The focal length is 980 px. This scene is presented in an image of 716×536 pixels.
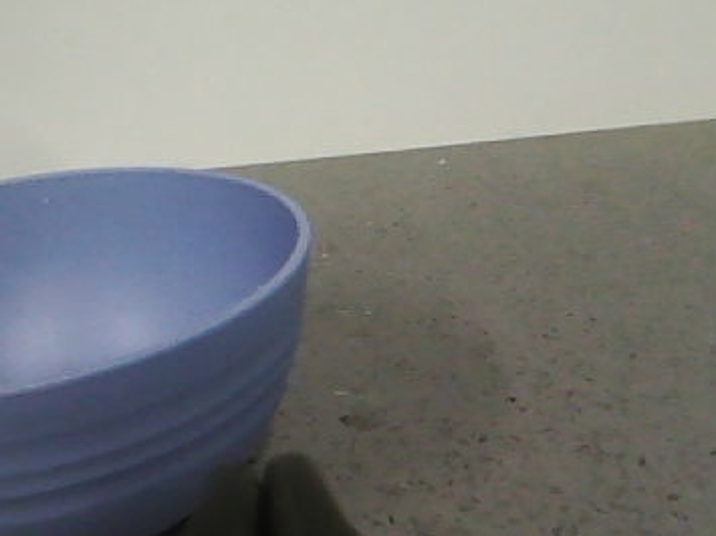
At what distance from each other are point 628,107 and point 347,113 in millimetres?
161

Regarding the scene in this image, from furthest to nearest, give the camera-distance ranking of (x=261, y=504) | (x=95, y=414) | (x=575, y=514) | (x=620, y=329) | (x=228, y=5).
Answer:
(x=228, y=5), (x=620, y=329), (x=575, y=514), (x=95, y=414), (x=261, y=504)

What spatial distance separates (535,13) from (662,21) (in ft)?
0.23

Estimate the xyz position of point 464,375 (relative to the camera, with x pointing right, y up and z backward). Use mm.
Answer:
(34, -35, -326)

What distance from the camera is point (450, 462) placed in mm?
281

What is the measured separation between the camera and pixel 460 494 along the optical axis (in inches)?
10.51

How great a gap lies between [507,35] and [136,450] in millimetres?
417

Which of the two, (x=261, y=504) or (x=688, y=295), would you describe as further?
(x=688, y=295)

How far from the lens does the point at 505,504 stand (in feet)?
0.86

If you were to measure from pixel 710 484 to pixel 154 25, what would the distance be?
1.294 ft

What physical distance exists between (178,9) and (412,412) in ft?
1.06

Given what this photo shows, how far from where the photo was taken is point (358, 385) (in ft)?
1.06

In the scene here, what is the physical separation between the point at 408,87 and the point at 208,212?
0.956ft

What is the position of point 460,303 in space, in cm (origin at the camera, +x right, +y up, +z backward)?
(3.8, -1.3, -37.7)

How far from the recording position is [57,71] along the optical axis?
1.804ft

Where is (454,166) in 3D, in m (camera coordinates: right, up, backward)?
(0.050, 0.053, -0.524)

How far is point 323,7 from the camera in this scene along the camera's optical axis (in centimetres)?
54.9

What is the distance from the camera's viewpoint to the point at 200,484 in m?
0.23

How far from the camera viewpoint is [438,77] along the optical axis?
570 mm

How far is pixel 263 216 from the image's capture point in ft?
0.94

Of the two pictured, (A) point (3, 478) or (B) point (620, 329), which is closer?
(A) point (3, 478)

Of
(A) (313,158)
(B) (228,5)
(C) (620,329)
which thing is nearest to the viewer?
(C) (620,329)
